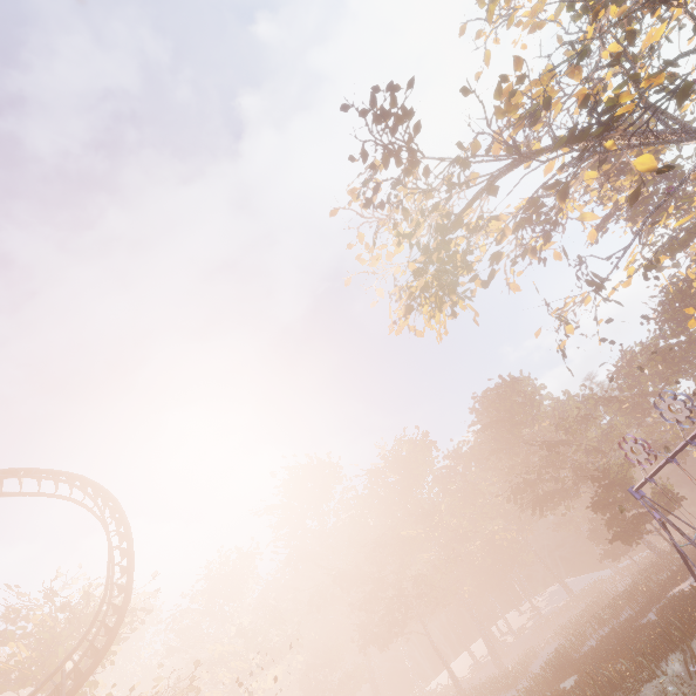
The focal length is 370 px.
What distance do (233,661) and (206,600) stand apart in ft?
30.3

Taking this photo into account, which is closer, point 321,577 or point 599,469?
point 599,469

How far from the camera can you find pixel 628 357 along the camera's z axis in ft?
177

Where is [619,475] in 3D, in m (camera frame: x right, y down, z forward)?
(24.07, 11.20, 33.82)

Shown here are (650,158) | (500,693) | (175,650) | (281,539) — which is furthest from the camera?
(281,539)

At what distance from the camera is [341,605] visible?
60.7 metres

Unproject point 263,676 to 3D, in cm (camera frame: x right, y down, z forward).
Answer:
(-1218, 4706, 5518)

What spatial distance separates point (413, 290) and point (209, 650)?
48108 millimetres

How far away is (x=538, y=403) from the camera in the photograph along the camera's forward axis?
51956 mm

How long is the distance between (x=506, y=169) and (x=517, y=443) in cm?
4390

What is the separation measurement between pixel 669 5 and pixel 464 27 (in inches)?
383

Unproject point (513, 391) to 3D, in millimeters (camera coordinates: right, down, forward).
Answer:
(23843, 6195, 54303)

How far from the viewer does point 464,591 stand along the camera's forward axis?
76.1 meters

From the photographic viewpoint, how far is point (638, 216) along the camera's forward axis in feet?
128

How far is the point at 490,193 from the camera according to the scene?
21.0 metres

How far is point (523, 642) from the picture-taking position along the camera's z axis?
6488 cm

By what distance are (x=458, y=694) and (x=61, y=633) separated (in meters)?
47.2

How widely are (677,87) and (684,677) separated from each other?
23.5 metres

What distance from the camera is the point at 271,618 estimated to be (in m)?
51.5

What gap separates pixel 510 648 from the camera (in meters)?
66.0

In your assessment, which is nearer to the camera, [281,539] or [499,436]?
[499,436]

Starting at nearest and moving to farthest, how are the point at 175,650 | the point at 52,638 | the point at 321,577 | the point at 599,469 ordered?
the point at 52,638
the point at 599,469
the point at 175,650
the point at 321,577

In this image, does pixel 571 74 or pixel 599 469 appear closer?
pixel 571 74
